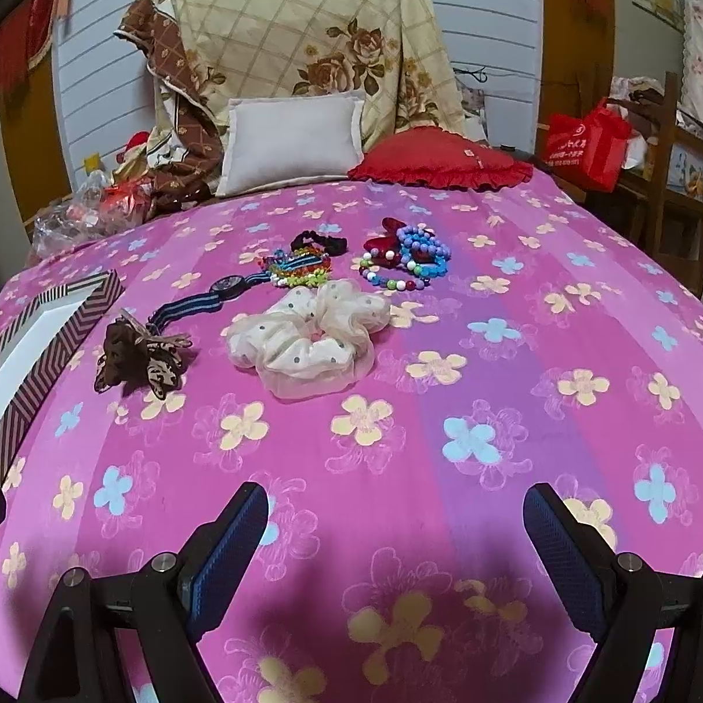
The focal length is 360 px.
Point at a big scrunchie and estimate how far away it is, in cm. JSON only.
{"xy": [308, 337], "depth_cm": 25.6}
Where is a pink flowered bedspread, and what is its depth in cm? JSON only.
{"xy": [503, 386], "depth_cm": 25.6}
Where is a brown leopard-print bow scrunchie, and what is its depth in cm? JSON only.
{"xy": [140, 360], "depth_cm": 26.0}
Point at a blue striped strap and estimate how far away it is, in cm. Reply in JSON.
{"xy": [201, 302], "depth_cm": 33.0}
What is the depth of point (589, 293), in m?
0.352
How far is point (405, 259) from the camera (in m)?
0.361
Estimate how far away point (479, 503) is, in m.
0.192
